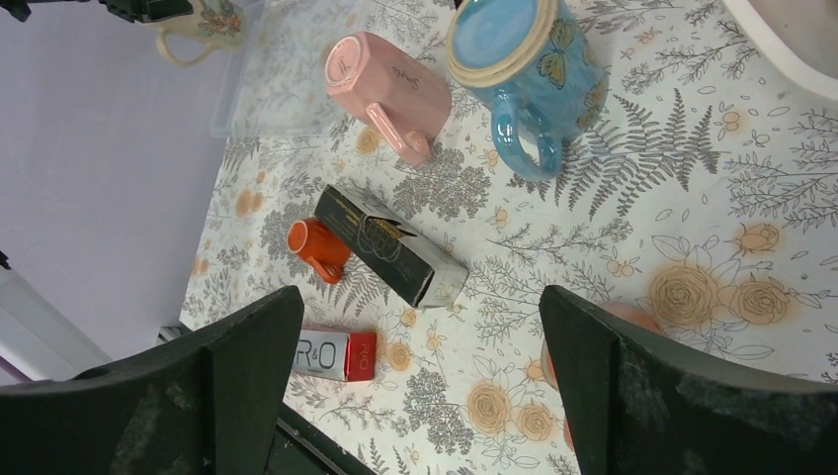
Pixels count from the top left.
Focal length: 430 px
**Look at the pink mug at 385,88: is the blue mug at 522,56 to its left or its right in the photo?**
Right.

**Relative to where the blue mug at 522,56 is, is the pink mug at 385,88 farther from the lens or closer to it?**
Farther.

